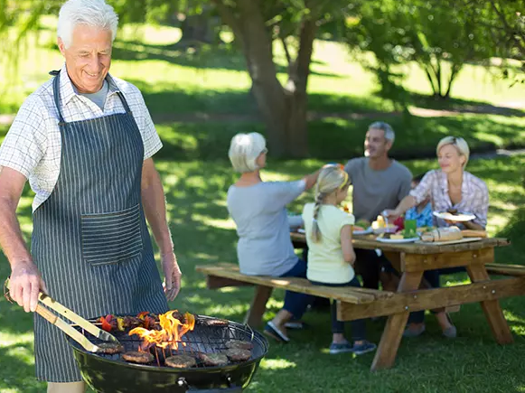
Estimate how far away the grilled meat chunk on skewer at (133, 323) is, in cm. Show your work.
Edge pixels: (123, 323), (141, 323)
Physical size ≈ 7.1 cm
Size in the image = 141 - 123 = 18 px
Focal length ≈ 910 px
Depth = focal length * physical size / size in the image = 910 * 7.1 / 18 = 358.9 cm
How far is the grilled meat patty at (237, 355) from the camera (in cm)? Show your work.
Edge pixels: (225, 353), (252, 354)
Physical size ≈ 9.0 cm
Size in the image = sqrt((252 - 225)^2 + (354 - 353)^2) = 27 px
Depth = focal length * physical size / size in the image = 910 * 9.0 / 27 = 303.3 cm
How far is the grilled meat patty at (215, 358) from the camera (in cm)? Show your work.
Edge pixels: (199, 359), (227, 359)
Physical size ≈ 9.6 cm
Size in the image = 227 - 199 = 28 px
Depth = focal length * physical size / size in the image = 910 * 9.6 / 28 = 312.0 cm
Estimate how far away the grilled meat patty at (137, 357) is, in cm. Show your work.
Edge pixels: (121, 356), (153, 358)
Physical size ≈ 10.8 cm
Size in the image = sqrt((153 - 121)^2 + (358 - 356)^2) = 32 px
Depth = focal length * physical size / size in the image = 910 * 10.8 / 32 = 307.1 cm
